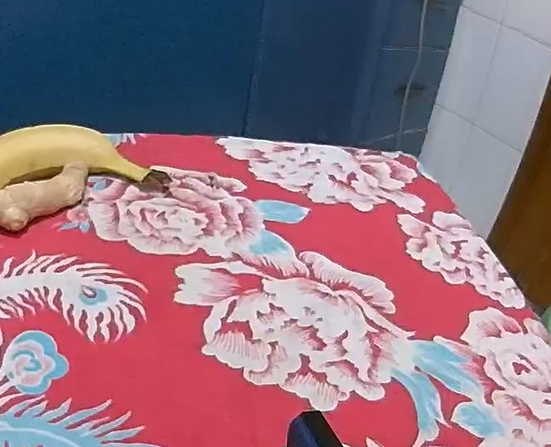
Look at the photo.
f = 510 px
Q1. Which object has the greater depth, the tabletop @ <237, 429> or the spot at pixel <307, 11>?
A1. The spot at pixel <307, 11>

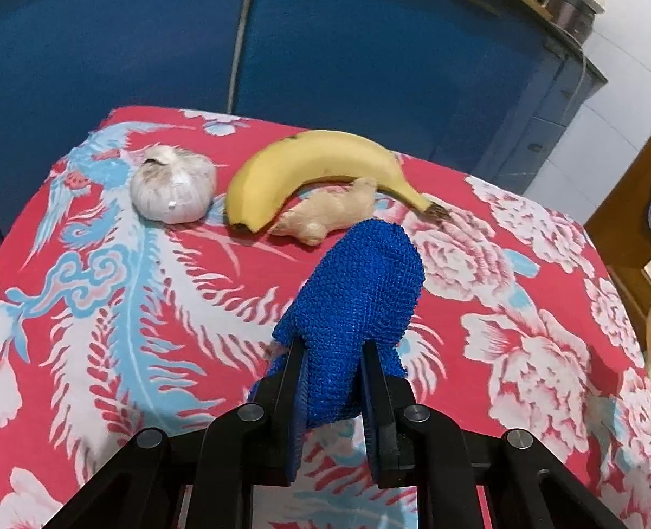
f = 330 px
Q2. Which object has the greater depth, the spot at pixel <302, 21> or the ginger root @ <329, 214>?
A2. The spot at pixel <302, 21>

